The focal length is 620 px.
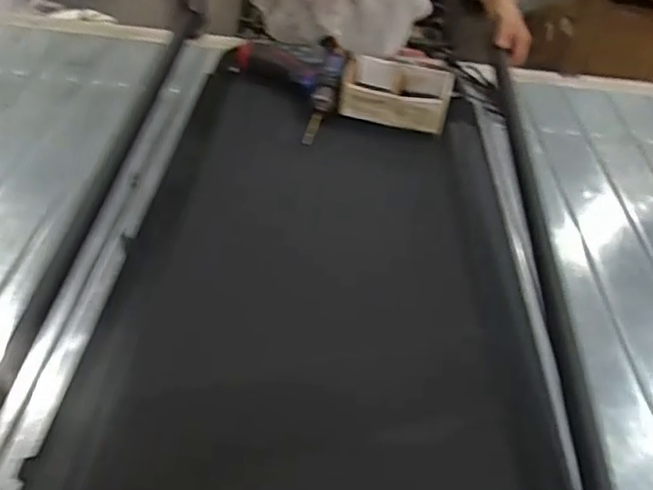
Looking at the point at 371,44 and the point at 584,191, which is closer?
the point at 584,191

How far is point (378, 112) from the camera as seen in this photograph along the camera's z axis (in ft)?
3.431

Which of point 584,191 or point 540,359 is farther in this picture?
point 584,191

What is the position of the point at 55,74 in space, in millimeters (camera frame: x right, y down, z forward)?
(-557, -350, 1282)

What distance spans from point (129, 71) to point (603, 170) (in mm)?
982

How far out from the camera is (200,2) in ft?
3.610

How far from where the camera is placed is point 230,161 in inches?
35.91

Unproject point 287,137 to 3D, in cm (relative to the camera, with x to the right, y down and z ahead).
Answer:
(-6.3, -17.1, 99.3)

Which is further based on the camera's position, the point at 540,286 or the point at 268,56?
the point at 268,56

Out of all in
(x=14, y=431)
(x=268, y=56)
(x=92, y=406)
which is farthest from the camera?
(x=268, y=56)

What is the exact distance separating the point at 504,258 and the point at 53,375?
1.891 ft

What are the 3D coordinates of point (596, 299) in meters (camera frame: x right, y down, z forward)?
(0.382, 0.078, 0.881)

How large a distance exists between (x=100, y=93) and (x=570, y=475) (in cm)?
109.3

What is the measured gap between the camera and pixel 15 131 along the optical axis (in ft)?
3.821

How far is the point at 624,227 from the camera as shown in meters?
1.083

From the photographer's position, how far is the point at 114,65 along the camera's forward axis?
4.312ft

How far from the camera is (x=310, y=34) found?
1425 mm

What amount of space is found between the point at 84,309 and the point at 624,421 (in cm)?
69.6

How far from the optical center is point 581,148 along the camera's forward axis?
125.8cm

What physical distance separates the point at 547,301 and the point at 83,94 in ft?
3.257

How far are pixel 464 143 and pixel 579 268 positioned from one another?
27.3 cm

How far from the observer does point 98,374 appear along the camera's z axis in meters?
0.618

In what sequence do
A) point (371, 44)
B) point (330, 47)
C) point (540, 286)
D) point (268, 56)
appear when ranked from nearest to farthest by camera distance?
point (540, 286), point (268, 56), point (330, 47), point (371, 44)
